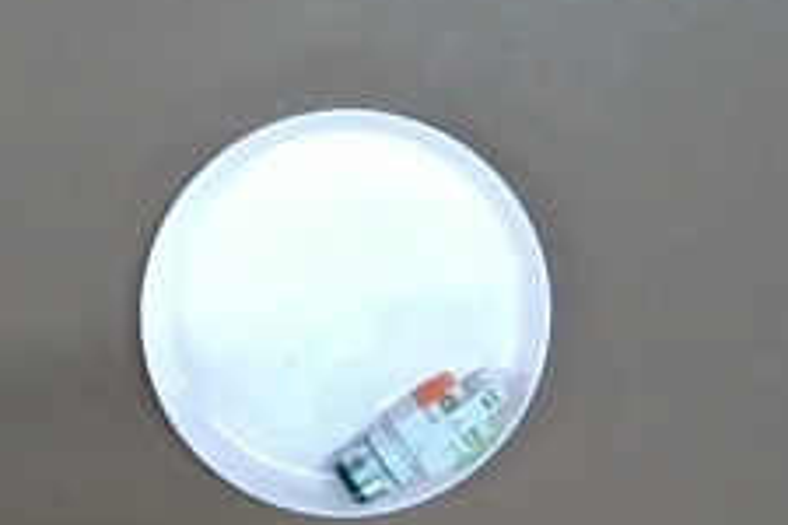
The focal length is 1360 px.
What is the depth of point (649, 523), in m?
0.640
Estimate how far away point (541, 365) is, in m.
0.612
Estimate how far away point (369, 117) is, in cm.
60.0
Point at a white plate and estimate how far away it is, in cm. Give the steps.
Location: (344, 260)
Edges: (141, 313), (548, 313)
Span in the image = 548 - 141 = 407 px
Real span: about 18.3 cm
Depth = focal length * real span / span in the image = 1360 * 18.3 / 407 = 61.1 cm
